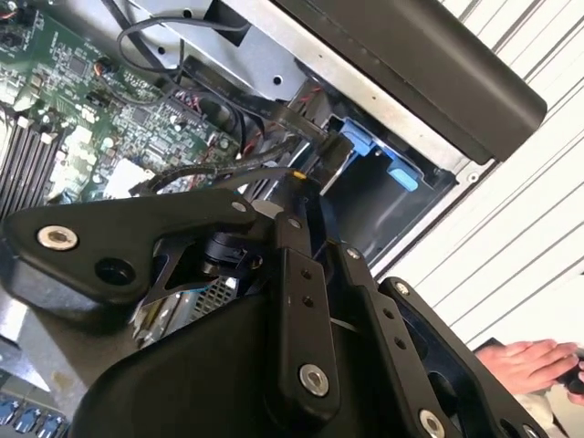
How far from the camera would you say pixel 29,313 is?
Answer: Approx. 6.4 cm
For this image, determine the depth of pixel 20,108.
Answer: Approx. 31.0 cm
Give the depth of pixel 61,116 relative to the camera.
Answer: Approx. 31.3 cm
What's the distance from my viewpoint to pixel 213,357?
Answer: Approx. 6.9 cm
